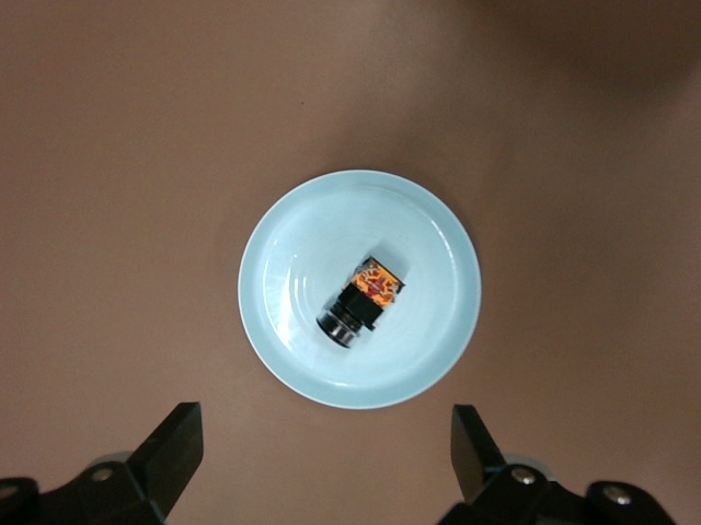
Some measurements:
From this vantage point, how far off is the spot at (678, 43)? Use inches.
12.8

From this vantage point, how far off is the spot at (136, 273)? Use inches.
13.4

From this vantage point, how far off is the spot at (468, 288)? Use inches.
13.1

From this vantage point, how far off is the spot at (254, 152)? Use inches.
13.0

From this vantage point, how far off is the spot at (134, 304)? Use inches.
13.5

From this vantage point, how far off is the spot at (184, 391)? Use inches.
13.9

